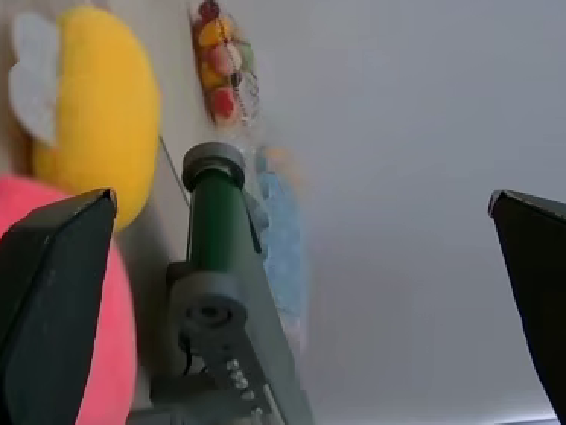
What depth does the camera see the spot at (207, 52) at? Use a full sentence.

The spot at (207, 52) appears at a camera distance of 64 cm.

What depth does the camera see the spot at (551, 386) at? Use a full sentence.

The spot at (551, 386) appears at a camera distance of 9 cm.

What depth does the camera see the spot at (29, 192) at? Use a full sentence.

The spot at (29, 192) appears at a camera distance of 17 cm.

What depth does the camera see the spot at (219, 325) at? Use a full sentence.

The spot at (219, 325) appears at a camera distance of 31 cm.

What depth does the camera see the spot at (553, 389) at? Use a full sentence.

The spot at (553, 389) appears at a camera distance of 9 cm.

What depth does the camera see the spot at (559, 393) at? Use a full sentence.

The spot at (559, 393) appears at a camera distance of 9 cm.

